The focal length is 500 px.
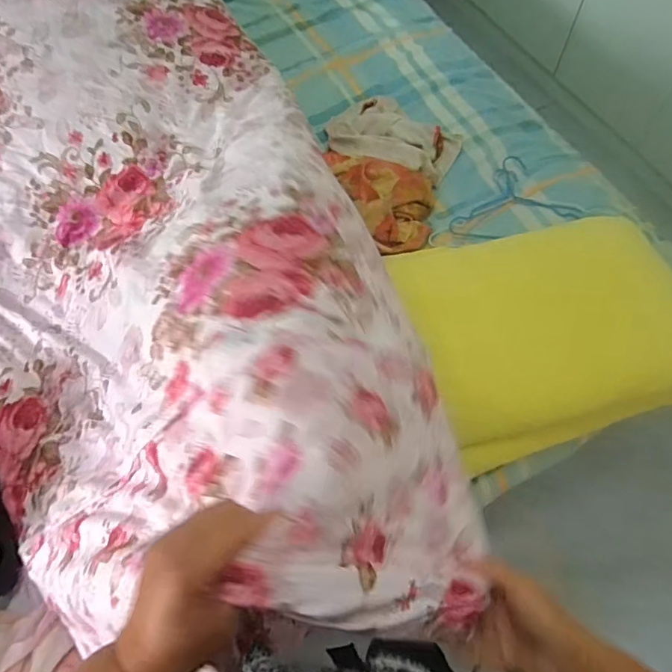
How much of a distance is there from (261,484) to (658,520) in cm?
121.0

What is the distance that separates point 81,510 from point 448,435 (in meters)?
0.471

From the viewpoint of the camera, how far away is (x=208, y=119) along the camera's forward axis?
107.2cm

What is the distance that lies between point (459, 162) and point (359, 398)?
2.649 ft

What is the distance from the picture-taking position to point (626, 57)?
1.466 metres

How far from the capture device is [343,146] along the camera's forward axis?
1.089 m

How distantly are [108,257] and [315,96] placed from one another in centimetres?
63.8

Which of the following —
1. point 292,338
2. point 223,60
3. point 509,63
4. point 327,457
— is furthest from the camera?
point 509,63

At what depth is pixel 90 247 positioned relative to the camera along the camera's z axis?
0.955 metres

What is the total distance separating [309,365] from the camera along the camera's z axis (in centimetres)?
46.8

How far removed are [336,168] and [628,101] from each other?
1.119 meters

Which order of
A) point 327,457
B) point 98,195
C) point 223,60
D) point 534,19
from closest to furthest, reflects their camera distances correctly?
point 327,457 < point 98,195 < point 223,60 < point 534,19

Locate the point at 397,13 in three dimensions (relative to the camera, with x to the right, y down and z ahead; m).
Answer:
(0.163, -0.859, 1.329)

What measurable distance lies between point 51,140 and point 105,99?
139 mm

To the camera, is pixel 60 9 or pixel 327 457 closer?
pixel 327 457

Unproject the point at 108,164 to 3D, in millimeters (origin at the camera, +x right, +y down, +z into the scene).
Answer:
(-464, -350, 1019)

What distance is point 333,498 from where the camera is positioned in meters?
0.367

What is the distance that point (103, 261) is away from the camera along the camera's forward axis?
35.44 inches

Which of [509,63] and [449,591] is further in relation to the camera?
[509,63]

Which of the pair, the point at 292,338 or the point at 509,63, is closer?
the point at 292,338

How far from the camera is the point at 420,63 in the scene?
4.077ft

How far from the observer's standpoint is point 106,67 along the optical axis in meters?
1.075

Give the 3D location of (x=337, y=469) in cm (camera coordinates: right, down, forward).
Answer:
(0.1, 10.2, 38.3)
